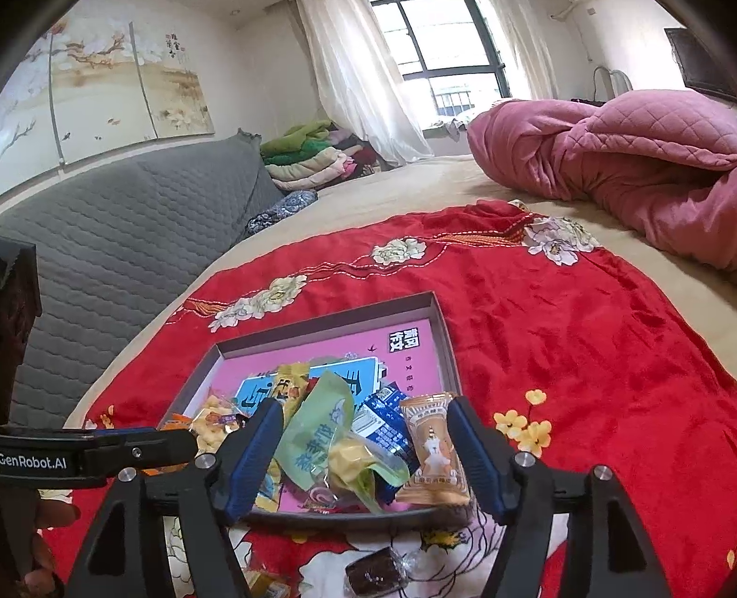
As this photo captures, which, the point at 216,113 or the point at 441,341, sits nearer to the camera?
the point at 441,341

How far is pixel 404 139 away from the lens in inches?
91.40

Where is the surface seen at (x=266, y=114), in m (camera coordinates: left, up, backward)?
(0.856, 1.598, -2.013)

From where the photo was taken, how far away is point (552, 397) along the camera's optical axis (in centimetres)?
17.5

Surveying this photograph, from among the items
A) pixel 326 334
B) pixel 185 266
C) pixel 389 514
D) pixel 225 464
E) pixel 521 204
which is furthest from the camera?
pixel 185 266

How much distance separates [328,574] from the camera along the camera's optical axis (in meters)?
0.114

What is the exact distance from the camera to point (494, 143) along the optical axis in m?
0.597

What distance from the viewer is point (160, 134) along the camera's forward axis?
103.5 centimetres

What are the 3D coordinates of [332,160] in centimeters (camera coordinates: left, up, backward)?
(23.2, 90.4, -173.7)

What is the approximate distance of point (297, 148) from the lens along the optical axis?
1.677 meters

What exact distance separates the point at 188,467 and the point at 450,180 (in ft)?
3.466

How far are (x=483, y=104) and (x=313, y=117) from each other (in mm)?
2019

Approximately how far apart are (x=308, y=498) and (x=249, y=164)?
1771 millimetres

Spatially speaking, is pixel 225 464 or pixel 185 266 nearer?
pixel 225 464

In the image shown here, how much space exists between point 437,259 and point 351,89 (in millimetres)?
2519

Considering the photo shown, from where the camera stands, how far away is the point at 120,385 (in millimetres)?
363

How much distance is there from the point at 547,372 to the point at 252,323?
0.415 meters

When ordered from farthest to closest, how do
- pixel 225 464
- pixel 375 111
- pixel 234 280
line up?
1. pixel 375 111
2. pixel 234 280
3. pixel 225 464

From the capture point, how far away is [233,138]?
4.896 feet

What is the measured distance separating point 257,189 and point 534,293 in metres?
1.589

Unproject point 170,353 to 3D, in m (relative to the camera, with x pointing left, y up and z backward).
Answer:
(0.362, -0.092, -0.436)

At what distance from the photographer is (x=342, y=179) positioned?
1800 mm

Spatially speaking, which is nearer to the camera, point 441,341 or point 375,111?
point 441,341
